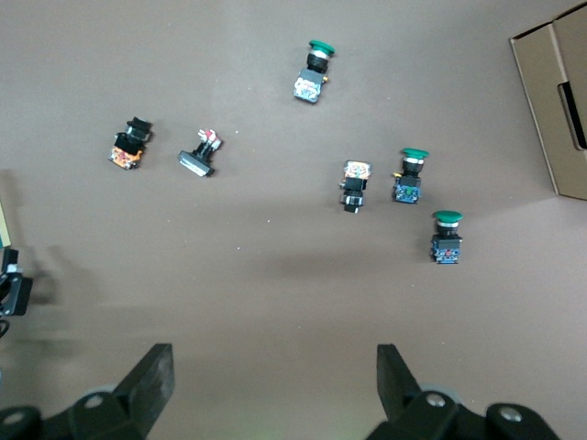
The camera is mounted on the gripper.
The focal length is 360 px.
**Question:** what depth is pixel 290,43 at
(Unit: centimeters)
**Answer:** 50.6 cm

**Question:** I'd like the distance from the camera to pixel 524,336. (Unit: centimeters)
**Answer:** 58.6 cm

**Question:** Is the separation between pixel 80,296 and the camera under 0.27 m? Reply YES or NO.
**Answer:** NO

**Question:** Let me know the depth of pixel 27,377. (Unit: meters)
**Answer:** 0.650 m

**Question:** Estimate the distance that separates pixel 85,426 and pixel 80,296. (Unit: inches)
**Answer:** 23.9 in

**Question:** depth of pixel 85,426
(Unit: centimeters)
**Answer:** 9.6 cm

